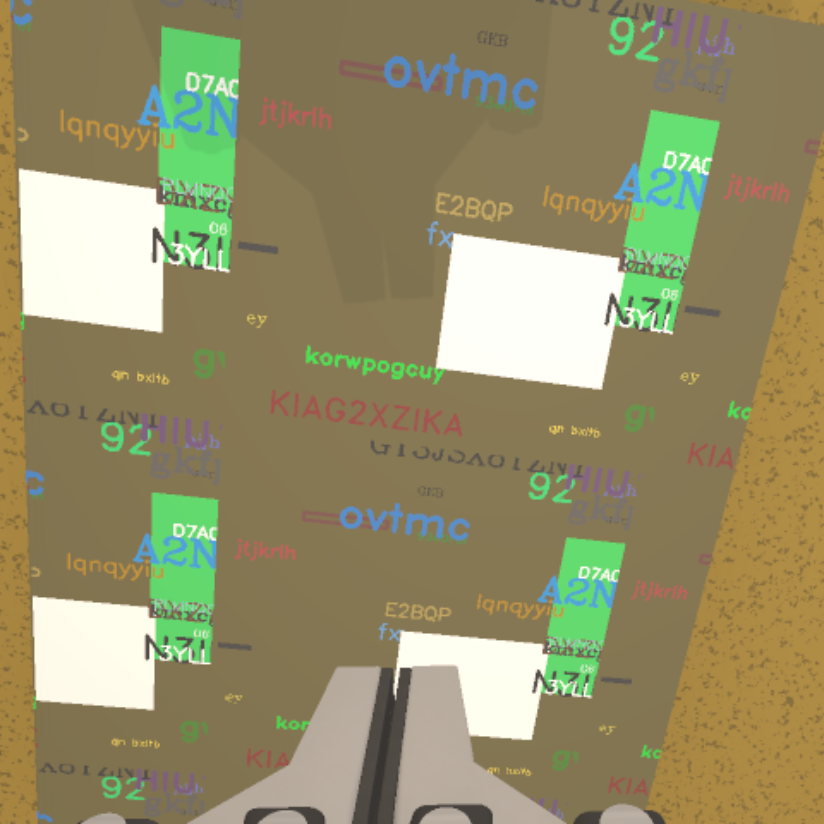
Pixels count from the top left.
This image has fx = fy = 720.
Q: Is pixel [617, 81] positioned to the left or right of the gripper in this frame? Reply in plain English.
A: Hmm, right.
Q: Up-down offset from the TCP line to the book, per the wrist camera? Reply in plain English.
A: 33mm up in the tool frame.
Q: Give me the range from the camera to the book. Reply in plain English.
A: 124mm.
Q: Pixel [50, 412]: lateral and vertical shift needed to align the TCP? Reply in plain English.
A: Move the gripper 63mm left and 26mm up.
